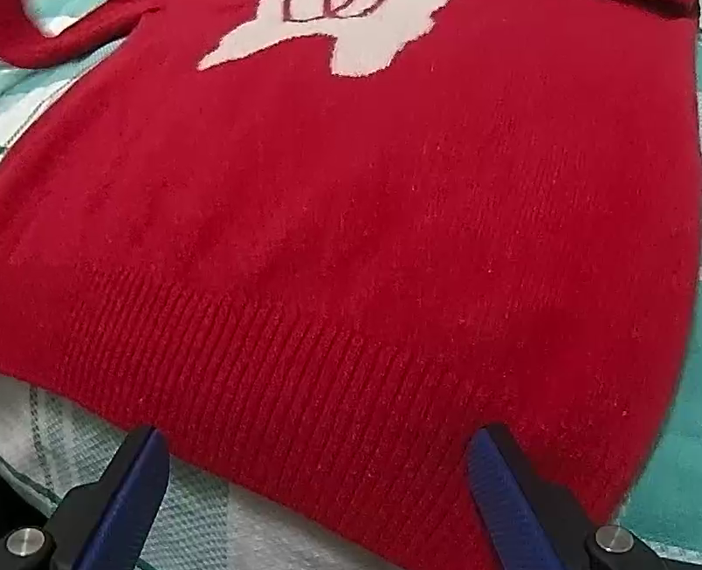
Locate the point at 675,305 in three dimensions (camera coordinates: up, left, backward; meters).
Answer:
(-0.005, -0.080, -0.115)

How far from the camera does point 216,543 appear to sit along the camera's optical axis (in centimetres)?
14.7

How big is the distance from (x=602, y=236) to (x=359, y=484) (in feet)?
0.287

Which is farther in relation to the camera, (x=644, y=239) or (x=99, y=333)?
(x=99, y=333)

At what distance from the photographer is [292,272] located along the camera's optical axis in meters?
0.150

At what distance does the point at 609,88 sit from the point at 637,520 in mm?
144

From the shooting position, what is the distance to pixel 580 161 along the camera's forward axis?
14.7 cm

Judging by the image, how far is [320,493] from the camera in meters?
0.125

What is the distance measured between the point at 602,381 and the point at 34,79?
0.468 metres

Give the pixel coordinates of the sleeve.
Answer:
(2, 8)

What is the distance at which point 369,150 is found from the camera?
0.556 ft

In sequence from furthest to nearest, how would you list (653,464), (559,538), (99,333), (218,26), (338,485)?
(218,26), (99,333), (338,485), (653,464), (559,538)

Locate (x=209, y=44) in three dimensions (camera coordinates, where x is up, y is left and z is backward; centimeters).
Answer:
(13.0, 7.4, -26.1)

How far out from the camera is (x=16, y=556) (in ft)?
0.207

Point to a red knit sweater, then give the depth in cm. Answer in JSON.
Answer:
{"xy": [352, 181], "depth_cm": 16.3}

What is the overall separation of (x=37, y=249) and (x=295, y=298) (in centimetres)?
12.2

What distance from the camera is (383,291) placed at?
138mm

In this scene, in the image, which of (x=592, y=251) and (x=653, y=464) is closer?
(x=653, y=464)

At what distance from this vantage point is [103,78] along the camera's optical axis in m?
0.270
